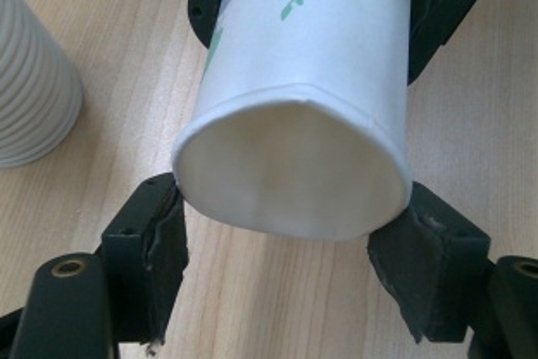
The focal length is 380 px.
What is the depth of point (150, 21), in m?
0.205
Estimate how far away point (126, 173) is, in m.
0.183
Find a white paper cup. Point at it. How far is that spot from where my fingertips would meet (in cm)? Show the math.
Where the fingertips would meet: pixel (288, 214), depth ≈ 11.2 cm
White paper cup: pixel (292, 168), depth ≈ 8.2 cm
Ahead = object depth − fingertip depth = 8.2 − 11.2 = -3.0 cm
Right of the fingertips ≈ -0.2 cm
Down from the fingertips ≈ -1.0 cm
Total distance = √(ahead² + right² + down²) = √((-3.0)² + (-0.2)² + (-1.0)²) = 3.2 cm
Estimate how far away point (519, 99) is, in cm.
19.8
